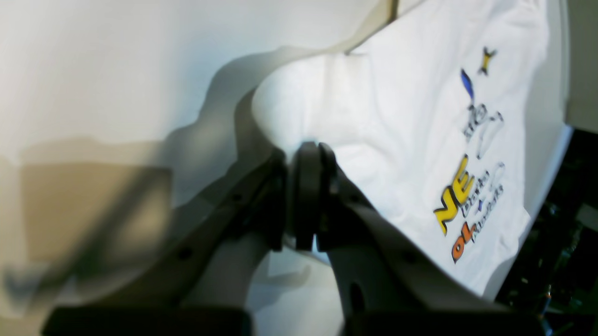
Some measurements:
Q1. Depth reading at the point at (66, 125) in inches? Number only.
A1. 3.4

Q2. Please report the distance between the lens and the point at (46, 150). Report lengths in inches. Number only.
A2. 3.3

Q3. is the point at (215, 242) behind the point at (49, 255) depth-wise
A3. no

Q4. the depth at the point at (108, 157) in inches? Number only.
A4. 3.8

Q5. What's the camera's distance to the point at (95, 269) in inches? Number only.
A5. 4.0

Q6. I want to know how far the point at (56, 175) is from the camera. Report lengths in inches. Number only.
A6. 3.5

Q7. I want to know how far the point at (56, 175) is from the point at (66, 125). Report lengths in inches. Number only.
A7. 0.7

